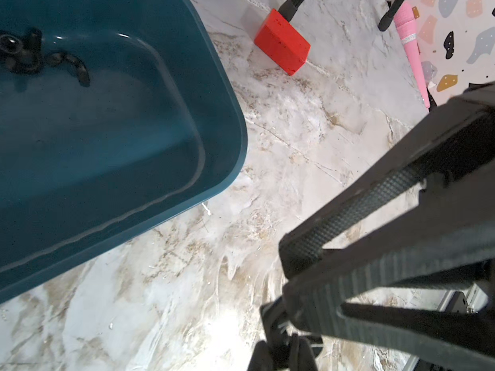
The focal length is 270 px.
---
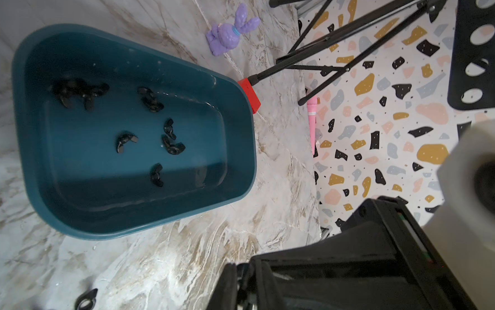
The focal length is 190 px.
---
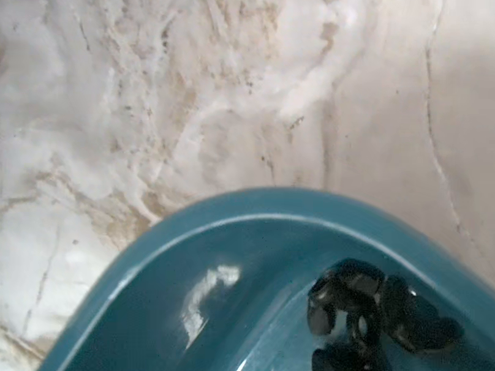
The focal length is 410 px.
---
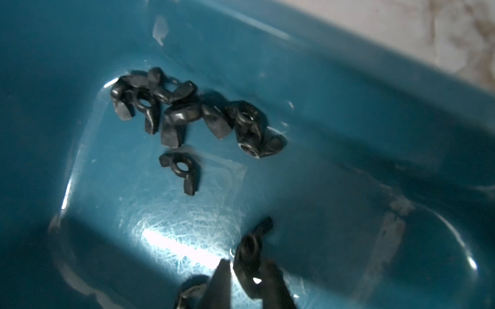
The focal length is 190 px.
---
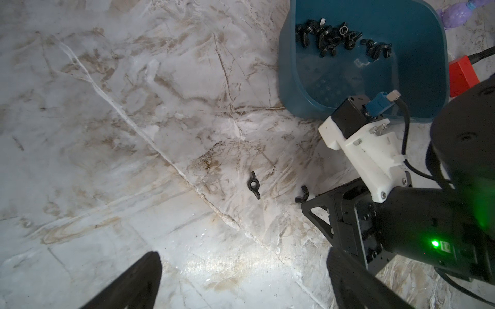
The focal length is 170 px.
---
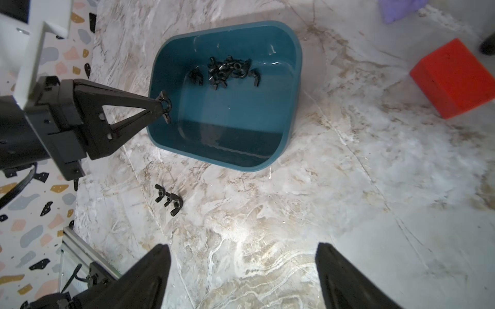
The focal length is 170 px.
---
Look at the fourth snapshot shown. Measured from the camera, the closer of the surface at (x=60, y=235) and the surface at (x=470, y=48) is the surface at (x=470, y=48).
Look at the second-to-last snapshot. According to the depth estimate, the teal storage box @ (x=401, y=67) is 294 mm from the camera.
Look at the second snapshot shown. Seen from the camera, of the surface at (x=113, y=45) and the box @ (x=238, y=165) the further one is the box @ (x=238, y=165).
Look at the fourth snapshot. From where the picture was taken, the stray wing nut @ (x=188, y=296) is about 109 mm away.
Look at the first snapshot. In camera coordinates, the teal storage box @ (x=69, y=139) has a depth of 213 mm.
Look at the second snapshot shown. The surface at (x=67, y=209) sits 174 mm from the camera.
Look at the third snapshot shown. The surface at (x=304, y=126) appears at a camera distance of 147 mm.
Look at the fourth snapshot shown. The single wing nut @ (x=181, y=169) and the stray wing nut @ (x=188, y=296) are 68 mm apart.
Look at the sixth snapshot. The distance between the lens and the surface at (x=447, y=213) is 169 mm.
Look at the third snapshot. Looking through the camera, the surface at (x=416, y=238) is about 64 mm away.
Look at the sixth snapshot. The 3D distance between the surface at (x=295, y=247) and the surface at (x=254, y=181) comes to 101 mm.
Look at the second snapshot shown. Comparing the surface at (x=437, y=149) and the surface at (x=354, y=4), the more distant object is the surface at (x=354, y=4).
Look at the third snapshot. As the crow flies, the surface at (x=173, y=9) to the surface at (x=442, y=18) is 105 mm.
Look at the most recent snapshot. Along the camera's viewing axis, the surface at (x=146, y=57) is 399 mm out.
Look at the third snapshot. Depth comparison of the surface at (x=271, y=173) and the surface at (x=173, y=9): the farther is the surface at (x=173, y=9).
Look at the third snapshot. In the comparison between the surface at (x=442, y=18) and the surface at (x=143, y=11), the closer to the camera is the surface at (x=442, y=18).
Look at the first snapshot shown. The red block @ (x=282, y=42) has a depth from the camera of 298 mm.
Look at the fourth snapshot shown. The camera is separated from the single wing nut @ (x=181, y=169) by 106 mm.
